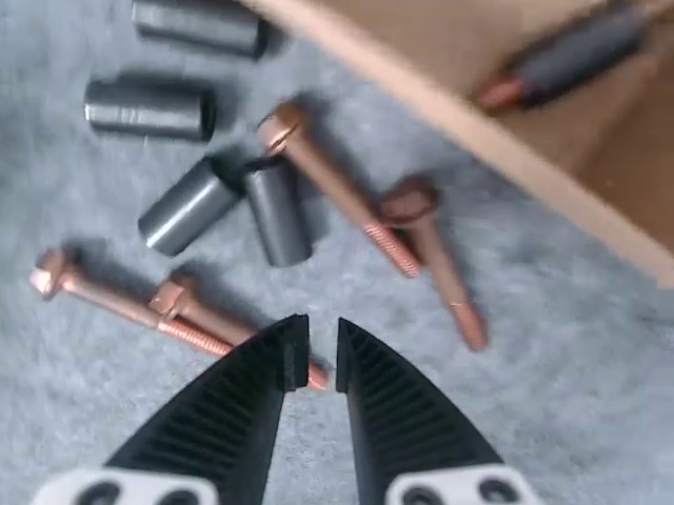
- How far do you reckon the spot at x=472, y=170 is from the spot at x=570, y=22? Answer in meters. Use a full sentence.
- The real-world distance between the spot at x=472, y=170 and the spot at x=570, y=22 is approximately 0.052 m.
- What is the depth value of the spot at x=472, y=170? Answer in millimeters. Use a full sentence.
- Measured from the camera, the spot at x=472, y=170 is 164 mm away.
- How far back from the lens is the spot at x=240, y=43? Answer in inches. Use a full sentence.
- Measured from the camera, the spot at x=240, y=43 is 5.3 in away.
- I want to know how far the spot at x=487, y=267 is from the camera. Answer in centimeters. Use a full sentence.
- The z-distance from the camera to the spot at x=487, y=267 is 17.8 cm.
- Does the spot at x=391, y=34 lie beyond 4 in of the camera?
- Yes
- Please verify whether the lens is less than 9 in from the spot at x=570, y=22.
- Yes
